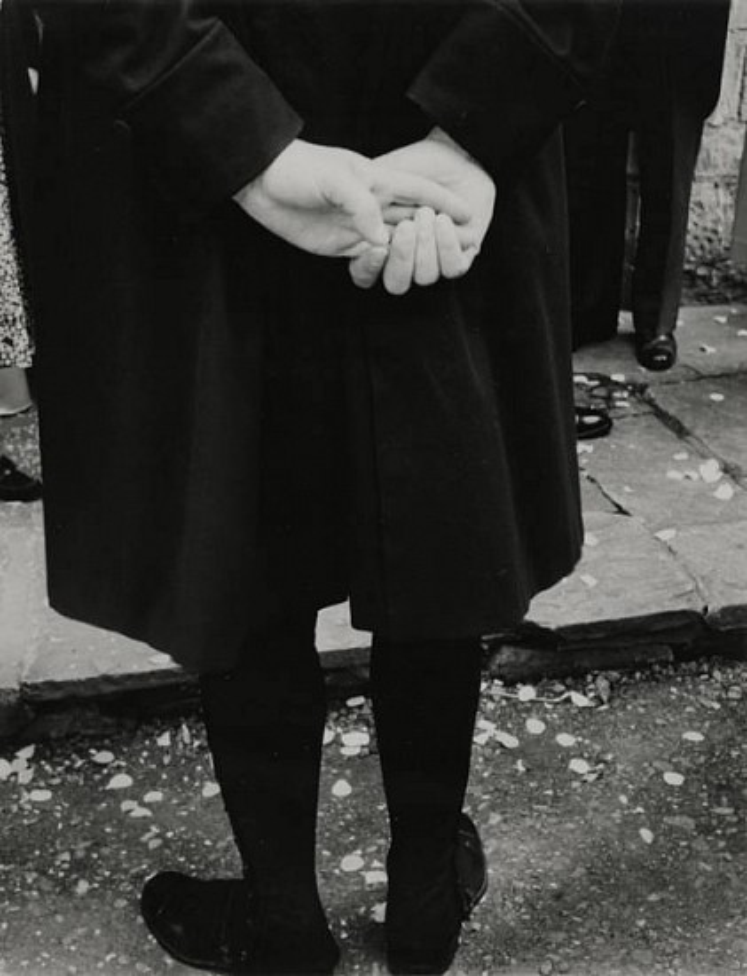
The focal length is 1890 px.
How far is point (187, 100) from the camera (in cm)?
197.2
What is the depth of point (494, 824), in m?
2.909
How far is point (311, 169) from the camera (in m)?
2.003
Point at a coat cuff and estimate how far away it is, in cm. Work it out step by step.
Pixel: (210, 123)
Edges: (164, 196), (251, 59)
Apparent span = sqrt((251 - 164)^2 + (196 - 59)^2) = 162 px
Actual span: about 17.0 cm
Depth = focal length * actual span / apparent span = 1890 * 17.0 / 162 = 198.3 cm
